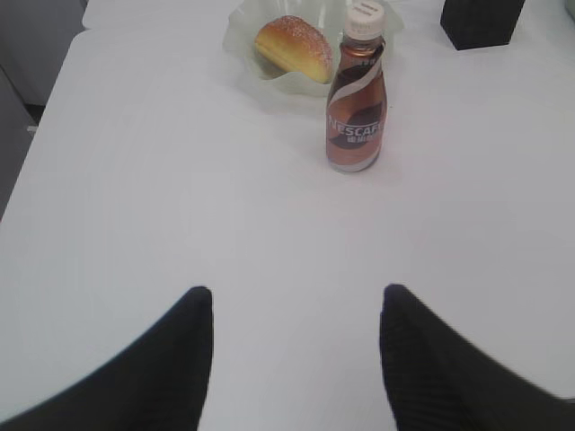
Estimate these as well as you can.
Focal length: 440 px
Operator: fingertips to the white cap at x=364, y=18, forward component along the tool axis only (centimeters)?
Robot: approx. 27.5cm
Operator: What forward distance along the gripper's pointing direction separates the fingertips from the coffee bottle at x=358, y=98 (centimeters)?
Robot: approx. 30.1cm
Operator: Test item: indicate whether the white cap at x=364, y=18 is located left or right of the gripper.
Robot: right
Operator: lateral offset of the coffee bottle at x=358, y=98 from the gripper fingers (centimeters)?
Robot: right: 5.8cm
